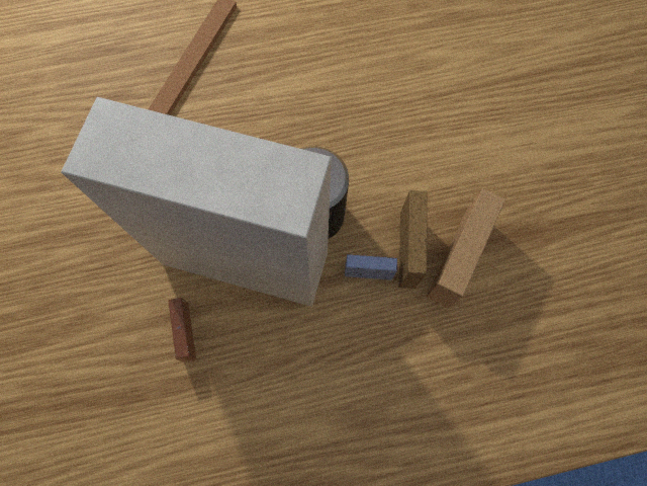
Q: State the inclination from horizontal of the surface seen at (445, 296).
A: 90 deg.
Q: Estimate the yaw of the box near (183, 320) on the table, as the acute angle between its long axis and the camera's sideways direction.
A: 78 deg.
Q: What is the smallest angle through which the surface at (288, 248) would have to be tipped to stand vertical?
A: 0 deg.
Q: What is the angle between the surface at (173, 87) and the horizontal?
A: 0 deg.
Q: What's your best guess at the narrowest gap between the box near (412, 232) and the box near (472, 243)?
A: 1.5 cm.
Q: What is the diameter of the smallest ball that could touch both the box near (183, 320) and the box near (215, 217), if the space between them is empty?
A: 3.5 cm.
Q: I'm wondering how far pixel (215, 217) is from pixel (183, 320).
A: 22.8 cm.
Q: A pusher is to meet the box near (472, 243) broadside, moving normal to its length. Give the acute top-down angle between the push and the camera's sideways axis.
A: 27 deg.
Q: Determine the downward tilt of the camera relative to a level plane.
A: 72 deg.
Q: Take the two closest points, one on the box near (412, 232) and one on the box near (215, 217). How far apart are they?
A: 8.6 cm.
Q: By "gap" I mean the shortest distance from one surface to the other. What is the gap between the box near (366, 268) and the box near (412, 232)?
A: 0.8 cm.
